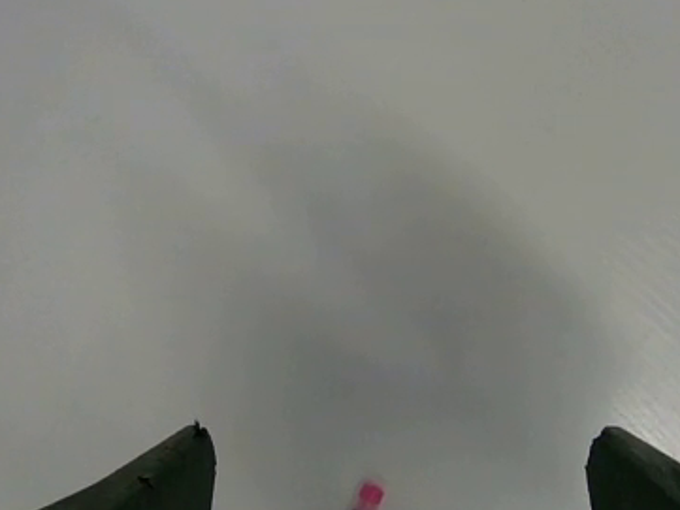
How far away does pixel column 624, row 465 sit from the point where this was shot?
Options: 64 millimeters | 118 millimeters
118 millimeters

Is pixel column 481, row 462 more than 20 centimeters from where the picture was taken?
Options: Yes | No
Yes

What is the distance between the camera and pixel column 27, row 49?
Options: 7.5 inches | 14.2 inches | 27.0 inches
14.2 inches

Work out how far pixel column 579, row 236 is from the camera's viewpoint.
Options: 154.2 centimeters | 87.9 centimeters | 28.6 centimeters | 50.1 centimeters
28.6 centimeters

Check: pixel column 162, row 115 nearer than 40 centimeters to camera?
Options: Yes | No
Yes

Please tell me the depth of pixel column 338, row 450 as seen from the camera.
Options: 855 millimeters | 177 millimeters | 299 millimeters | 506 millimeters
299 millimeters

